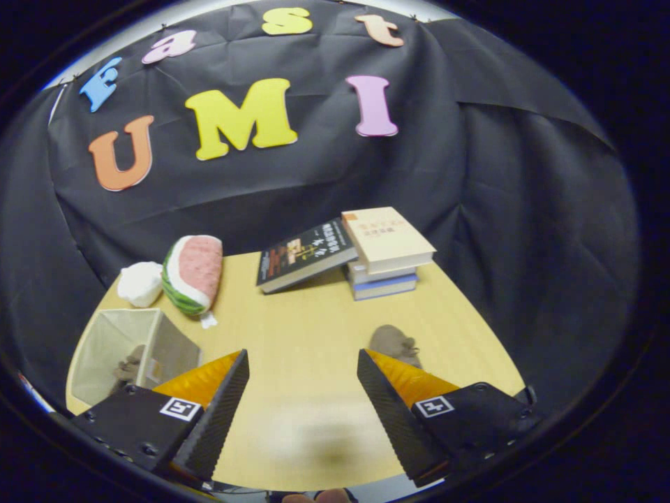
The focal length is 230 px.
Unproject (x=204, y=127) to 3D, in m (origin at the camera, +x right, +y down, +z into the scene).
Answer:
(-0.435, -0.502, 0.563)

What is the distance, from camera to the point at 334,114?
0.658 meters

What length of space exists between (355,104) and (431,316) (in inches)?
32.01

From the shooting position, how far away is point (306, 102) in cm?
60.9

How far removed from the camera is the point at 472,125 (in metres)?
0.669

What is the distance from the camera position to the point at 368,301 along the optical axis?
0.528m

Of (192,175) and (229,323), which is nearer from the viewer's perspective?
(229,323)

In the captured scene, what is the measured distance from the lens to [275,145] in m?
0.674

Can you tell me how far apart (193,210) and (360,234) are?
617mm

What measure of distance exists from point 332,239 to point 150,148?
2.560 ft

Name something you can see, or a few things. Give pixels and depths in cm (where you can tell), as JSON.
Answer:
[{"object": "watermelon slice", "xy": [194, 274], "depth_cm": 47.0}, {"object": "pale wooden table", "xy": [303, 420], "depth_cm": 25.8}, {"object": "storage box", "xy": [128, 350]}, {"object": "dark-covered book", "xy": [303, 254], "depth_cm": 56.1}]

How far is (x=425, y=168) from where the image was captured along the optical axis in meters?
0.847

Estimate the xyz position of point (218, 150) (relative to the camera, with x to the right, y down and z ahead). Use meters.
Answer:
(-0.393, -0.408, 0.627)

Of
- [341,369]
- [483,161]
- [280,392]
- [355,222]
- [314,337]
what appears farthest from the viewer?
[483,161]

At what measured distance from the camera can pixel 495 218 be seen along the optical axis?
0.738 m

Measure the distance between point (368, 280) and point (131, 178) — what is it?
94.8 centimetres

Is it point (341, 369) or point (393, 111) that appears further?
point (393, 111)

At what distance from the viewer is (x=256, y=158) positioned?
2.241 feet
